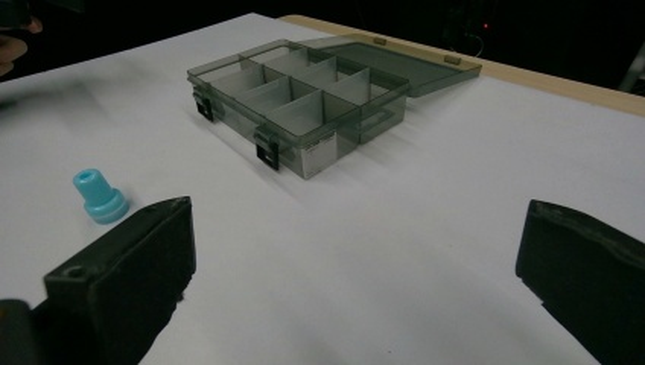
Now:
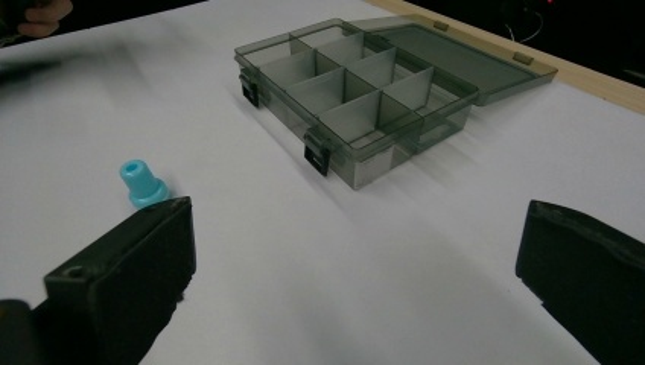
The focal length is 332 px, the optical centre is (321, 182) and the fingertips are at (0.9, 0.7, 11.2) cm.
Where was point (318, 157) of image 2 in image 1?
[268, 153]
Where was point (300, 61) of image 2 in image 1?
[249, 75]
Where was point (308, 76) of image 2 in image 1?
[256, 86]
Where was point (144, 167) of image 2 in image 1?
[98, 174]
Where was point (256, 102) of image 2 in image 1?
[210, 117]
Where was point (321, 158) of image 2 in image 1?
[271, 154]
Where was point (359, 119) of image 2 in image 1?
[306, 117]
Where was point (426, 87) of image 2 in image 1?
[366, 87]
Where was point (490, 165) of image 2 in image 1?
[429, 146]
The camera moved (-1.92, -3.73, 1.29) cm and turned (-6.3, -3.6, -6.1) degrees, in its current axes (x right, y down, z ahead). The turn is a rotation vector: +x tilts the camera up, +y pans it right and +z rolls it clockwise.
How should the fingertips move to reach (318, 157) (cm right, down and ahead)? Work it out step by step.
Match in image 1: (268, 153)
Lens distortion: small
Without the rotation = (268, 153) rotated by (6.3, 3.6, 6.1) degrees = (294, 112)
Shift in y = 112 - 157 = -45 px
Pixels from centre = 112 - 182 = -70 px
Depth = (focal length * move down - pixels from centre * move ahead) / shift = (332 * (-3.73) - (-70) * 1.29) / (-45) = (-1238.36 - (-90.3)) / (-45) = -1148.06 / (-45) = 25.5 cm
Right of the camera = (x - centre x) * depth / focal length = (318 - 321) * 25.5 / 332 = -0.2 cm
Down from the camera = (y - centre y) * depth / focal length = (157 - 182) * 25.5 / 332 = -1.9 cm
Offset = (right, down, depth) - fingertips = (-0.2, -1.9, 25.5) - (0.9, 0.7, 11.2) = (-1.1, -2.6, 14.3) cm
Between the fingers? no
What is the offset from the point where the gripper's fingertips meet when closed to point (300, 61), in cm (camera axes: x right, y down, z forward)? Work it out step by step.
Match in image 1: (249, 75)
Lens distortion: small
Without the rotation = (249, 75) rotated by (6.3, 3.6, 6.1) degrees = (282, 28)
Shift in y = 28 - 61 = -33 px
Pixels from centre = 28 - 182 = -154 px
Depth = (focal length * move down - pixels from centre * move ahead) / shift = (332 * (-3.73) - (-154) * 1.29) / (-33) = (-1238.36 - (-198.66)) / (-33) = -1039.7 / (-33) = 31.5 cm
Right of the camera = (x - centre x) * depth / focal length = (300 - 321) * 31.5 / 332 = -2.0 cm
Down from the camera = (y - centre y) * depth / focal length = (61 - 182) * 31.5 / 332 = -11.5 cm
Offset = (right, down, depth) - fingertips = (-2.0, -11.5, 31.5) - (0.9, 0.7, 11.2) = (-2.9, -12.2, 20.3) cm
Between the fingers? no
